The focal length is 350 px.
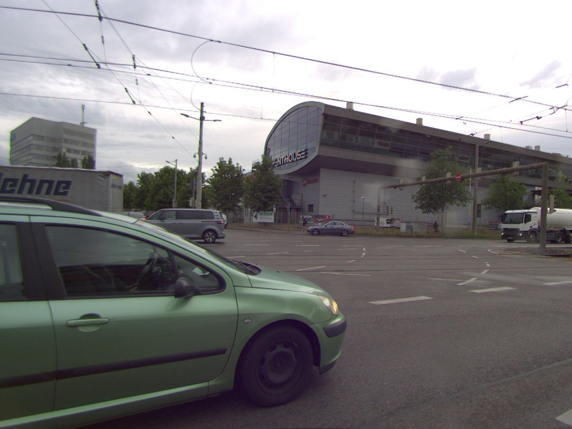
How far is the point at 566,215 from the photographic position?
33388 millimetres

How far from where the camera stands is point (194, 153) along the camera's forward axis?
3013 cm

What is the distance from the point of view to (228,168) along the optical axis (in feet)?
168

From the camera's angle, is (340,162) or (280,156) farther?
(280,156)

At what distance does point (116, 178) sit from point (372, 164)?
3863 centimetres

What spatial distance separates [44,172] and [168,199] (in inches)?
1657

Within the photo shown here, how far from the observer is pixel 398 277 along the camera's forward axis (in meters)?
9.35

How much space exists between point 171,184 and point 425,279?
6019 cm

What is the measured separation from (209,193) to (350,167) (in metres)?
21.4

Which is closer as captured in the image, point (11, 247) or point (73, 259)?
point (11, 247)

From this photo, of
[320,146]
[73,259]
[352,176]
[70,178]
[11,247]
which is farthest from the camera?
[352,176]

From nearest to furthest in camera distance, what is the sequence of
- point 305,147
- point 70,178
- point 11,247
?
point 11,247, point 70,178, point 305,147

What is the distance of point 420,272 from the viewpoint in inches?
407

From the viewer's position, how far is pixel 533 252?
65.7ft

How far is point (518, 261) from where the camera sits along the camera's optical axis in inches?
570

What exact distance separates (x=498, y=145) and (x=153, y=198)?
6329 centimetres

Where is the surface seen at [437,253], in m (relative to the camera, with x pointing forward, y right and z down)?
(17.74, 7.84, 1.96)

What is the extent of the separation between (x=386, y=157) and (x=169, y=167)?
127ft

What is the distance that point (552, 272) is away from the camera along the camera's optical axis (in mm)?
11276

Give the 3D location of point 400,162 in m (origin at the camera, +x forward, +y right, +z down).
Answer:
(53.49, 17.78, -7.79)

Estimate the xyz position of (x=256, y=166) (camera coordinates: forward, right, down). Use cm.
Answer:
(4690, -387, -610)

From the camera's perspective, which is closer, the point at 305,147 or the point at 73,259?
the point at 73,259

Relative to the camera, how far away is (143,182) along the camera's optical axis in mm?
69369
